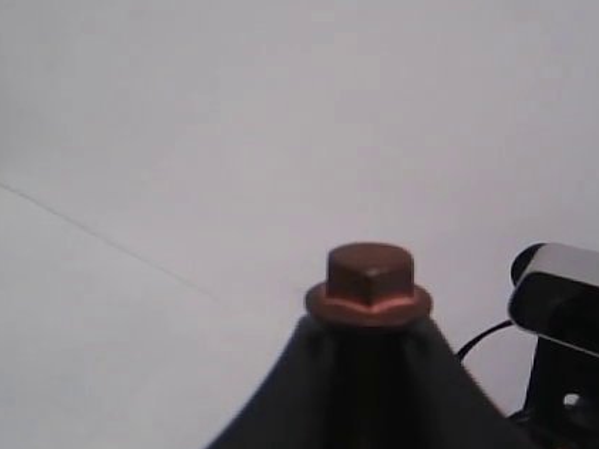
Say the depth of point (520, 441). Use a full sentence.

The image puts point (520, 441) at a depth of 8.0 centimetres.

From this vantage point, how far off is point (32, 19)? Use a full sentence.

From the lens, point (32, 19) is about 67.2 centimetres away.

Does point (44, 314) sit beyond the 100 centimetres mark from the camera? Answer yes or no.

no

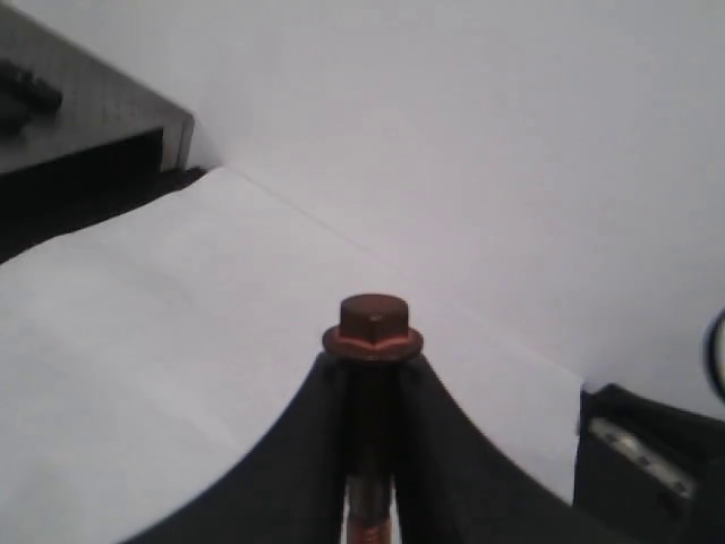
Say the depth of point (638, 432). Use a full sentence.

The image puts point (638, 432) at a depth of 62.7 centimetres.

From this vantage point, how far off is point (305, 202)? Use a full sentence.

From the lens, point (305, 202) is about 67.2 centimetres away.

Does point (146, 51) sit beyond the 100 centimetres mark from the camera? Answer yes or no.

no

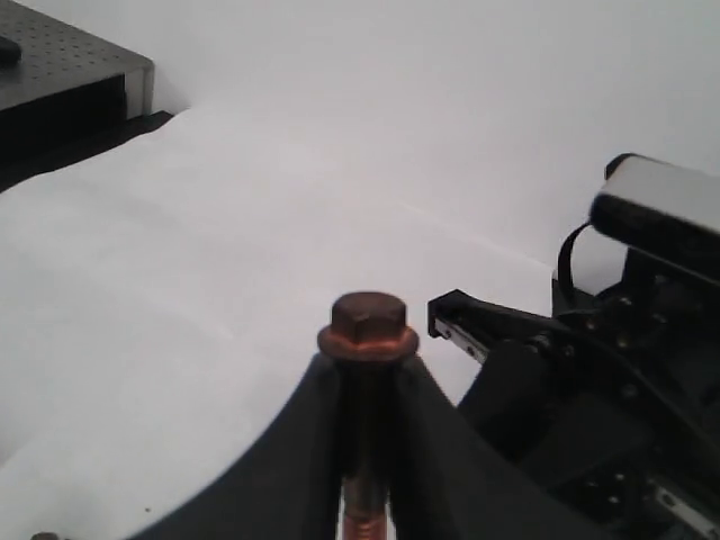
Say the depth of point (3, 330). Use a full sentence.

The image puts point (3, 330) at a depth of 44.4 centimetres.

From this vantage point, how far off is point (192, 375)? Use a full sentence.

From the lens, point (192, 375) is about 44.7 centimetres away.

Does point (672, 273) sit beyond the 8 centimetres mark from the camera? Answer yes or no.

yes

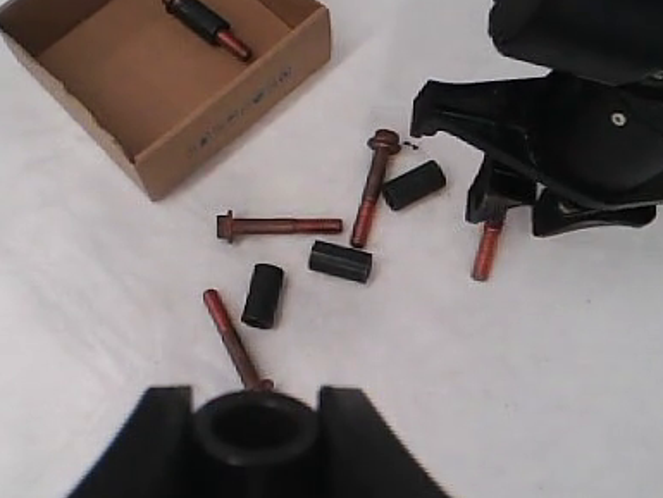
Say the depth of point (656, 154). Use a full sentence.

The image puts point (656, 154) at a depth of 32.3 centimetres.

From this vantage point, how far off is point (553, 31)? Use a full sentence.

From the lens, point (553, 31) is about 25.5 centimetres away.

Does point (346, 226) sit beyond the 30 centimetres mark from the camera? Answer yes or no.

yes

